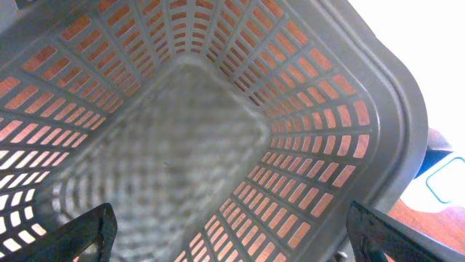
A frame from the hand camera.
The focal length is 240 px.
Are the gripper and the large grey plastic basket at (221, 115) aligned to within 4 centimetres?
no
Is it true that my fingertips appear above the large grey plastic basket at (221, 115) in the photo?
no
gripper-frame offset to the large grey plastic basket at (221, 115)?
2.1 centimetres left, then 8.6 centimetres down, then 31.7 centimetres forward
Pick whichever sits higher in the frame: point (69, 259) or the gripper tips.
the gripper tips
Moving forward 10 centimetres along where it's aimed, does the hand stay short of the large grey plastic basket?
yes
